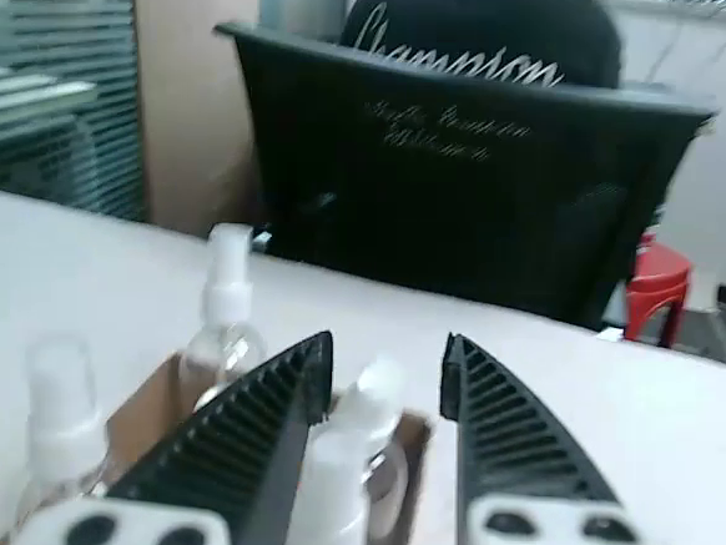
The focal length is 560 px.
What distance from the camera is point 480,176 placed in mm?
582

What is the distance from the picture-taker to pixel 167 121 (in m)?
1.161

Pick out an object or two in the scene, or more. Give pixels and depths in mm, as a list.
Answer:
- black office chair (457, 175): 589 mm

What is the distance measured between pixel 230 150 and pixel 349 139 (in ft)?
2.887

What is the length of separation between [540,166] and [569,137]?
0.133 feet

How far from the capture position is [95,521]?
72mm

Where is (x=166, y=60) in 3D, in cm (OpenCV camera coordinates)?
(-38.6, -41.7, 110.6)

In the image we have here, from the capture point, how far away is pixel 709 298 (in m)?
2.086

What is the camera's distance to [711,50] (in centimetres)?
182.3

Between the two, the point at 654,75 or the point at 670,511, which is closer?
the point at 670,511

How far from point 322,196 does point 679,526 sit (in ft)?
1.552

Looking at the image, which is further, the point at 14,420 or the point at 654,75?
the point at 654,75

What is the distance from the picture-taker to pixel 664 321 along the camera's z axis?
1474 millimetres

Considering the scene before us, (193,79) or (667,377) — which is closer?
(667,377)

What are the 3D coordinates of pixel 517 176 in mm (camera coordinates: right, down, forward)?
(157, -98, 570)

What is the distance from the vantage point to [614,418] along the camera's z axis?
1.315 ft

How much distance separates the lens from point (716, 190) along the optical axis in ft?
6.495

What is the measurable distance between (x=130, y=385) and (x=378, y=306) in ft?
0.690
